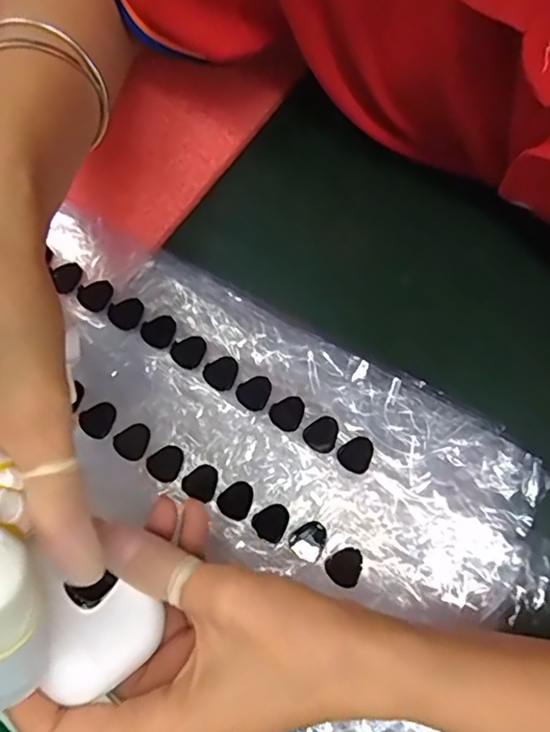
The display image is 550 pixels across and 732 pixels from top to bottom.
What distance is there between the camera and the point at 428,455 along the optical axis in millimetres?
287

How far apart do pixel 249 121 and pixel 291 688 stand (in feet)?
0.918

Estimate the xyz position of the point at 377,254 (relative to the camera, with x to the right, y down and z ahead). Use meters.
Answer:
(0.055, -0.060, 0.319)

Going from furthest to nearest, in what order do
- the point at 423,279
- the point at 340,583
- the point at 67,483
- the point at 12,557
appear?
the point at 423,279, the point at 340,583, the point at 67,483, the point at 12,557

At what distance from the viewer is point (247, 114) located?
0.332 m

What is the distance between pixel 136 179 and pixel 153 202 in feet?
0.059

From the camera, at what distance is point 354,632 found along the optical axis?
185 millimetres

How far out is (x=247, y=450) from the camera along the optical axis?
0.286 metres

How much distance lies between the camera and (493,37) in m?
0.221

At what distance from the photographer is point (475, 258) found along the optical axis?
1.016 ft

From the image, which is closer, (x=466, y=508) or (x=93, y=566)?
(x=93, y=566)

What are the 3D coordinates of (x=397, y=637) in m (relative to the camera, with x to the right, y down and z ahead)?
(0.039, 0.087, 0.191)

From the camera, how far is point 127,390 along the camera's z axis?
29.7 centimetres

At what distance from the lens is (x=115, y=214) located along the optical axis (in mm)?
319

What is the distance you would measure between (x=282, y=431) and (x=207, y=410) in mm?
38

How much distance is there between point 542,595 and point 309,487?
0.117m

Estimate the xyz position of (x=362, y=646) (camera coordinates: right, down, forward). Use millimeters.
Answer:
(27, 88, 185)

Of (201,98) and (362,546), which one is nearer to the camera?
(362,546)

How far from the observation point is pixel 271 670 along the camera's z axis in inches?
7.05

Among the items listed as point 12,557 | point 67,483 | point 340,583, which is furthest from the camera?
point 340,583

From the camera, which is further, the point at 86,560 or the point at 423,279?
the point at 423,279

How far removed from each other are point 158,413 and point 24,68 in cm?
15.8

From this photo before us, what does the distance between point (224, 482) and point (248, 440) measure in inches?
0.91
